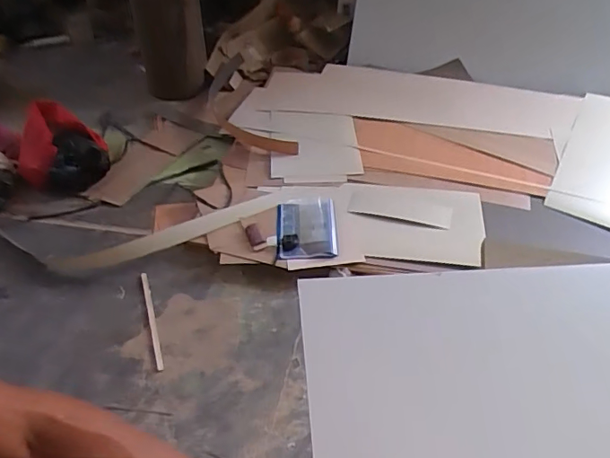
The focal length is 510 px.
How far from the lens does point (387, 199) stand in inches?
80.96

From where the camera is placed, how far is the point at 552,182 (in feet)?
6.577

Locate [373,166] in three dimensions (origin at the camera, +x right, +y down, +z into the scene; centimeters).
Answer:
(29.6, -26.9, 219.2)

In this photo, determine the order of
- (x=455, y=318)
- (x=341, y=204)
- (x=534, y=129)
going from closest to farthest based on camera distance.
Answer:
(x=455, y=318), (x=341, y=204), (x=534, y=129)

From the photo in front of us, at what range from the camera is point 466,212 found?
1.929 m

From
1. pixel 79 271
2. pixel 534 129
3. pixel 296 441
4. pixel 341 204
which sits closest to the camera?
pixel 296 441

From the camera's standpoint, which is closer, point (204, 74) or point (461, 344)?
point (461, 344)

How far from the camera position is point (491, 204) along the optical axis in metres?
2.012

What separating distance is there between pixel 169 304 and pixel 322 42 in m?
1.740

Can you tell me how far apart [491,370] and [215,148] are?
5.817 feet

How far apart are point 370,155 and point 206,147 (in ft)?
2.437

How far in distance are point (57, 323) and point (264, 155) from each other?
1.084m

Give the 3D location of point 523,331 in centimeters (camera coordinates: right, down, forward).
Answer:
(33.8, 15.9, 78.5)

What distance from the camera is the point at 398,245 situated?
1.901 m

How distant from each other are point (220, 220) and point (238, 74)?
1115 mm

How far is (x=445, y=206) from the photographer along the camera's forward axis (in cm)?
198.5

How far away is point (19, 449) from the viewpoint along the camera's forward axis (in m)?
0.392

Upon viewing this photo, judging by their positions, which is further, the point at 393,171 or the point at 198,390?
the point at 393,171

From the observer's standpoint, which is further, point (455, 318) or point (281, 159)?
point (281, 159)

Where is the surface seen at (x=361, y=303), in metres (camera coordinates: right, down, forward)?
(0.090, 0.118, 0.800)

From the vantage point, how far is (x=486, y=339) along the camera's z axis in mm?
790

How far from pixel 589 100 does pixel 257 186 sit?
5.241 feet

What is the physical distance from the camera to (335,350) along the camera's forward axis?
0.825m
